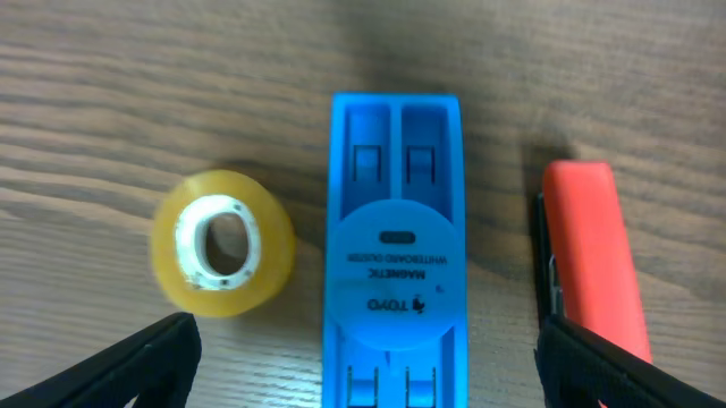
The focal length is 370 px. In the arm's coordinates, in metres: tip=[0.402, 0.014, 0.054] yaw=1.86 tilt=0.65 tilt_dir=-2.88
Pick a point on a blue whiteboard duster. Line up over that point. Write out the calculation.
Blue whiteboard duster: pixel (395, 261)
Where the gripper would land: (360, 319)
Error right in the image ≈ 0.011 m
Error up in the image ≈ 0.021 m
Image right, in the arm's axes = (cos(yaw), sin(yaw)) = (cos(1.86), sin(1.86)) = (-0.285, 0.958)
Image up, in the arm's axes = (-sin(yaw), cos(yaw)) = (-0.958, -0.285)
Move = error right × image right + error up × image up = 0.011 × (-0.285, 0.958) + 0.021 × (-0.958, -0.285) = (-0.023, 0.005) m
New position = tip + move = (0.402, 0.014) + (-0.023, 0.005) = (0.379, 0.019) m
Distance to move = √((-0.023)² + 0.005²) = 0.024 m
Already lined up (within 0.02 m)? 0.024 ≥ 0.02, so no
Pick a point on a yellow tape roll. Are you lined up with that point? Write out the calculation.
Yellow tape roll: pixel (222, 240)
Where the gripper would land: (360, 319)
Error right in the image ≈ -0.060 m
Error up in the image ≈ 0.029 m
Image right, in the arm's axes = (cos(yaw), sin(yaw)) = (cos(1.86), sin(1.86)) = (-0.285, 0.958)
Image up, in the arm's axes = (-sin(yaw), cos(yaw)) = (-0.958, -0.285)
Move = error right × image right + error up × image up = -0.060 × (-0.285, 0.958) + 0.029 × (-0.958, -0.285) = (-0.011, -0.066) m
New position = tip + move = (0.402, 0.014) + (-0.011, -0.066) = (0.391, -0.052) m
Distance to move = √((-0.011)² + (-0.066)²) = 0.067 m
Lined up (within 0.02 m)? 0.067 ≥ 0.02, so no
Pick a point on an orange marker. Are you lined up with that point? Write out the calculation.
Orange marker: pixel (591, 261)
Where the gripper would land: (360, 319)
Error right in the image ≈ 0.079 m
Error up in the image ≈ 0.020 m
Image right, in the arm's axes = (cos(yaw), sin(yaw)) = (cos(1.86), sin(1.86)) = (-0.285, 0.958)
Image up, in the arm's axes = (-sin(yaw), cos(yaw)) = (-0.958, -0.285)
Move = error right × image right + error up × image up = 0.079 × (-0.285, 0.958) + 0.020 × (-0.958, -0.285) = (-0.042, 0.070) m
New position = tip + move = (0.402, 0.014) + (-0.042, 0.070) = (0.360, 0.084) m
Distance to move = √((-0.042)² + 0.070²) = 0.082 m
Lined up (within 0.02 m)? 0.082 ≥ 0.02, so no
